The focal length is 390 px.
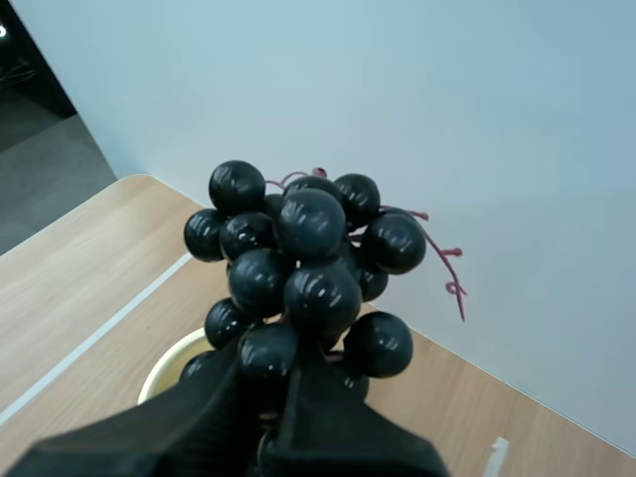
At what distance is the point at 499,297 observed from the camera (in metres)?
0.351

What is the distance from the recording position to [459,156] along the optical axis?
28.1 centimetres

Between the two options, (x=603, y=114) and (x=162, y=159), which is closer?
(x=603, y=114)

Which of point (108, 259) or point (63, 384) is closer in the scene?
point (63, 384)

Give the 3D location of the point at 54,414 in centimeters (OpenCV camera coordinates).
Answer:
(-28.5, 18.5, 40.9)

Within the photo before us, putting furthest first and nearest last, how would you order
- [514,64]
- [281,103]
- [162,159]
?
1. [162,159]
2. [281,103]
3. [514,64]

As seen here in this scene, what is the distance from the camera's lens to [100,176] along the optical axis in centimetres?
159.5

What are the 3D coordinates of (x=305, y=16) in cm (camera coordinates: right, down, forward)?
(-1.1, -16.4, 27.8)

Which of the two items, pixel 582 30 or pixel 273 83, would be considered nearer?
pixel 582 30

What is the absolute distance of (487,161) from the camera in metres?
0.270

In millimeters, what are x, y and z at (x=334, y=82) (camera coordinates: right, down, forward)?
(11, -126, 302)

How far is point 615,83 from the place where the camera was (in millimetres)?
198

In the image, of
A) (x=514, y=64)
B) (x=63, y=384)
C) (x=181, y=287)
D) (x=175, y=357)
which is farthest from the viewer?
(x=181, y=287)

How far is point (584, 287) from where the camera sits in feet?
0.949

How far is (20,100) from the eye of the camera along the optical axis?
1948mm

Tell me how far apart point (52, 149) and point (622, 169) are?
6.777 ft

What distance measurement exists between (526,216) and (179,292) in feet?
1.370

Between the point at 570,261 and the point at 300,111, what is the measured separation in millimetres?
251

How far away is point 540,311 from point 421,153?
175 millimetres

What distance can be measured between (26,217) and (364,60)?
5.412 feet

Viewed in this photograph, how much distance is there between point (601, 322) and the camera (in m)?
0.301

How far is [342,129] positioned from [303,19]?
9.0cm

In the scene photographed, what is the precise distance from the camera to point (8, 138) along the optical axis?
1756 mm
